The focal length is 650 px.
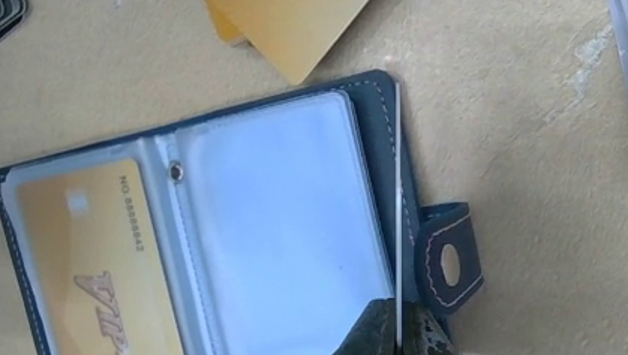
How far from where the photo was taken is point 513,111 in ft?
0.557

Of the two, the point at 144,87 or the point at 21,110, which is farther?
the point at 21,110

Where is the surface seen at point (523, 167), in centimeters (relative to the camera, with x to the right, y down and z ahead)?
(5.7, -0.3, 17.0)

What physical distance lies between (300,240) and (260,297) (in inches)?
0.94

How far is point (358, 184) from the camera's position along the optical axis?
183mm

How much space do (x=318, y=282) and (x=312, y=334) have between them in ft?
0.055

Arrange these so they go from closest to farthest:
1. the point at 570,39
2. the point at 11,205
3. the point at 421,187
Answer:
the point at 570,39, the point at 421,187, the point at 11,205

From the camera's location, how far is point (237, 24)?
0.192 meters

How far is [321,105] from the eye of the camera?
186 millimetres

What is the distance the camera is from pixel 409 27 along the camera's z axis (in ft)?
0.591

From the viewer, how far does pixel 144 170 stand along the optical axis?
217 mm

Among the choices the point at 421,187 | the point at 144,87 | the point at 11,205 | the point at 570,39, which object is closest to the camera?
the point at 570,39

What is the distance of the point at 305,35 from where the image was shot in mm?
183

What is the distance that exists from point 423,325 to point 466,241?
5.9cm

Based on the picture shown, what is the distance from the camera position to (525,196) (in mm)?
171

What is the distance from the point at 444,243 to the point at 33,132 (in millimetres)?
159

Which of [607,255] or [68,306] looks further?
[68,306]

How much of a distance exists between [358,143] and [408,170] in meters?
0.016

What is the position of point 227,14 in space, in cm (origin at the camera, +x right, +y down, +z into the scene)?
(-2.4, -4.6, 19.3)

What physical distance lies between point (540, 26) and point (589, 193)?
0.046 meters

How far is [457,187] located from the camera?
0.179 meters

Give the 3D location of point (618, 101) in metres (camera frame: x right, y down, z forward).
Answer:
(0.077, -0.020, 0.157)

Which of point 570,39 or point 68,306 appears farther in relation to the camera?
point 68,306
